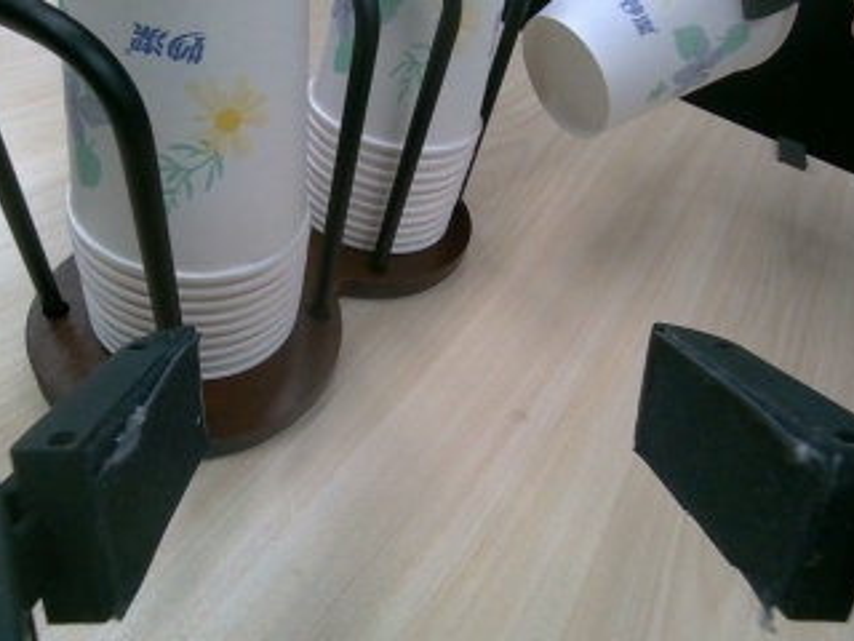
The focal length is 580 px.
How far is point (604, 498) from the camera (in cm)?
20.0
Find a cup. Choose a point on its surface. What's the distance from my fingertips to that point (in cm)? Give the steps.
Where the fingertips would meet: at (415, 359), depth ≈ 11.4 cm
Cup: at (617, 54), depth ≈ 20.5 cm
Forward = object depth - fingertip depth = 20.5 - 11.4 = 9.1 cm
Right of the fingertips ≈ 8.0 cm
Down from the fingertips ≈ -10.2 cm
Total distance = √(forward² + right² + down²) = √(9.1² + 8.0² + (-10.2)²) = 15.8 cm
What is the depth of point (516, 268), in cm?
28.0
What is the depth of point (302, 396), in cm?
19.2
